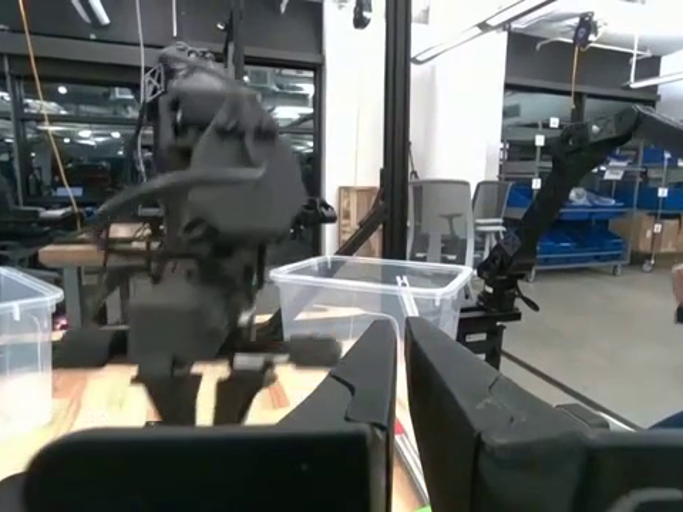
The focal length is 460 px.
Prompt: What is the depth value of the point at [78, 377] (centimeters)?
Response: 64 centimeters

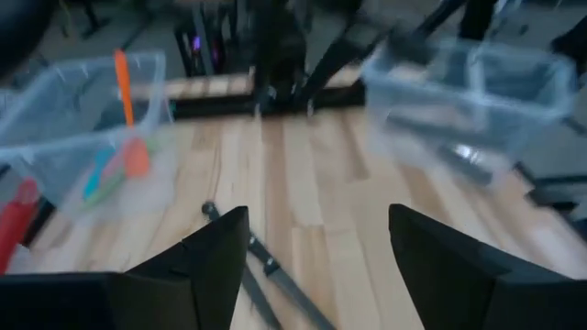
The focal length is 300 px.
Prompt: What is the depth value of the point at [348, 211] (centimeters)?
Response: 42 centimeters

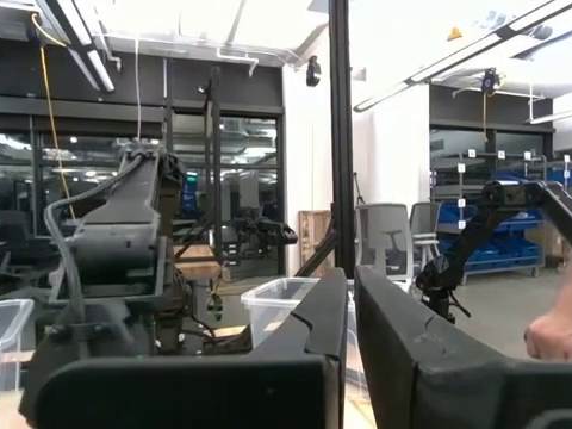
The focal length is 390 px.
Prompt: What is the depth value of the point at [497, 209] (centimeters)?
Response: 68 centimeters

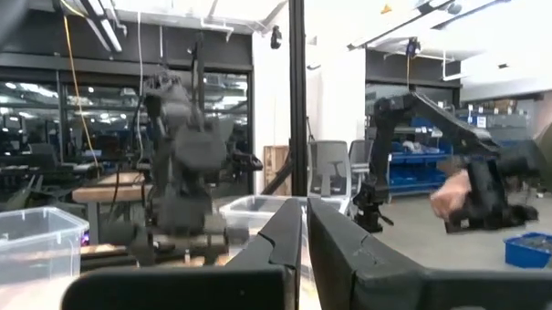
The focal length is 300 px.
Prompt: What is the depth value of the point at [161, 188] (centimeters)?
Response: 41 centimeters

